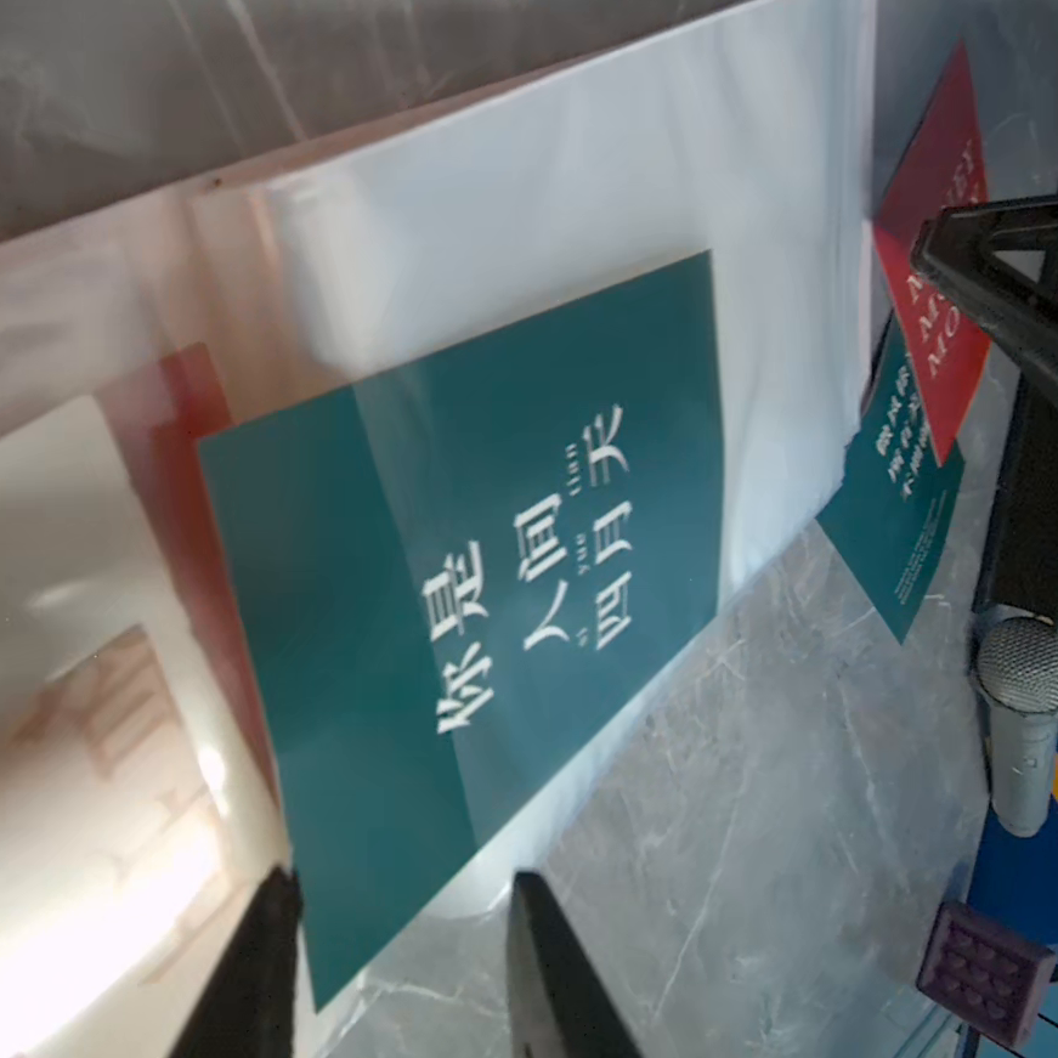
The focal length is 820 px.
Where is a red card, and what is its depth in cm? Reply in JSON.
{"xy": [939, 142], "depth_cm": 31.0}
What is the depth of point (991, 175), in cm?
35.5
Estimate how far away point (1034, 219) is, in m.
0.243
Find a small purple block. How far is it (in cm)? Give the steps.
Position in the image: (988, 967)
Endpoints: (960, 1017), (1007, 928)
Span in pixels = √((1007 - 960)² + (1017 - 928)²) = 101 px
Real span ≈ 6.0 cm
Depth = focal length × real span / span in pixels = 820 × 6.0 / 101 = 48.7 cm
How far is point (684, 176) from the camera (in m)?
0.177
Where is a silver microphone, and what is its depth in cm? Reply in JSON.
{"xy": [1029, 673], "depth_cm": 43.7}
